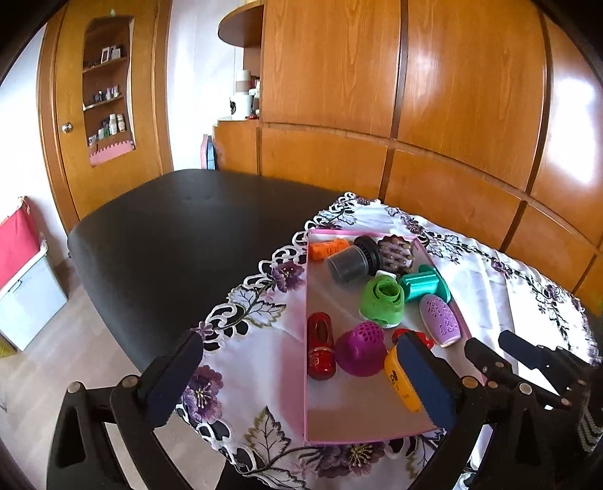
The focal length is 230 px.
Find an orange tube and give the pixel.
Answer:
(328, 249)

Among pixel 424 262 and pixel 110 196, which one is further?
pixel 110 196

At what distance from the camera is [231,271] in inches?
12.67

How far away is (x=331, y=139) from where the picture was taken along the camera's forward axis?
53.4cm

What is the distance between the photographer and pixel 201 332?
0.23m

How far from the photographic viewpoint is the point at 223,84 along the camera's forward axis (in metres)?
1.02

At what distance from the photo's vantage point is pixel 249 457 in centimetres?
14.7

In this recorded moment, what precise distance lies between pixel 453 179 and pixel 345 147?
0.934 feet

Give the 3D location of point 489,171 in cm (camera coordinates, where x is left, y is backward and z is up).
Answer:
(-44.6, -37.7, 21.7)

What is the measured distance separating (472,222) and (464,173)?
131 mm

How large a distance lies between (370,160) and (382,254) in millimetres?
343

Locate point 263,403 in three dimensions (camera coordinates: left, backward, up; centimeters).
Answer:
(3.3, -18.0, -12.6)

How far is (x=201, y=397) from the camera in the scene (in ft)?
0.59

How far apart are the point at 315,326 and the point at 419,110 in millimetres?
512

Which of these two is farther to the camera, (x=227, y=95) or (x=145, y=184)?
(x=227, y=95)

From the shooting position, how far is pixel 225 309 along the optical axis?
0.27m

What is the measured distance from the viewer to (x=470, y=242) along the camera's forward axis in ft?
1.40

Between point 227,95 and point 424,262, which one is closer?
point 424,262
